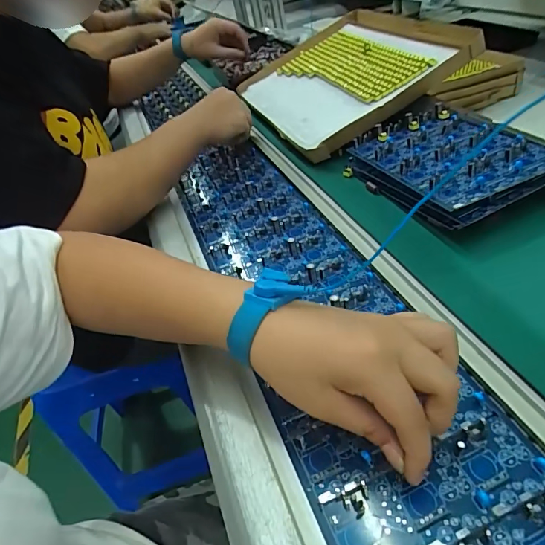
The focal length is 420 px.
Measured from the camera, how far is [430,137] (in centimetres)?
45.7

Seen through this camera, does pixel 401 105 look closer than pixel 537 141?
No

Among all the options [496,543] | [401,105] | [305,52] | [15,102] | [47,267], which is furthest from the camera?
[305,52]

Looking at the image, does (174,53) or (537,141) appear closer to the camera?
(537,141)

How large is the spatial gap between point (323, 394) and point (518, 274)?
22.4 centimetres

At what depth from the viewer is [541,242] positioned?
0.357 metres

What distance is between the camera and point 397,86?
1.826ft

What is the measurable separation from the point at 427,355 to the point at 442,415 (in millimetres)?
33

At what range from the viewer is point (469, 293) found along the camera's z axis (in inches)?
13.47

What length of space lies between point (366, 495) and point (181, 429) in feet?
3.511

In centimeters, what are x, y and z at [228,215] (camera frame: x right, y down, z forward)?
(-5.4, -7.1, 52.5)

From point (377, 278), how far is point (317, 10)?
1822 mm

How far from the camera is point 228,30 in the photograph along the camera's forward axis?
798mm

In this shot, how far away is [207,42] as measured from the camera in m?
0.817

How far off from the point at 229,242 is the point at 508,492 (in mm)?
352

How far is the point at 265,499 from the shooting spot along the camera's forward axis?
9.72 inches

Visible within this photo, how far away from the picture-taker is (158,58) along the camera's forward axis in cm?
84.8

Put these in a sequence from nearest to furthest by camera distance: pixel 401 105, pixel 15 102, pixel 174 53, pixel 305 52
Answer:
pixel 15 102
pixel 401 105
pixel 305 52
pixel 174 53

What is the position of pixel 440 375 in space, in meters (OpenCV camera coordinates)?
(0.093, 0.057, 0.225)

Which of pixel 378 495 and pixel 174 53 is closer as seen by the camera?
pixel 378 495

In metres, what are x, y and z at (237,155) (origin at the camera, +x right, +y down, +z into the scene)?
(-0.051, -0.176, 0.635)

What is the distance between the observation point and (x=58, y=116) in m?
0.574

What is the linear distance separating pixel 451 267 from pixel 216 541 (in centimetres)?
31.2
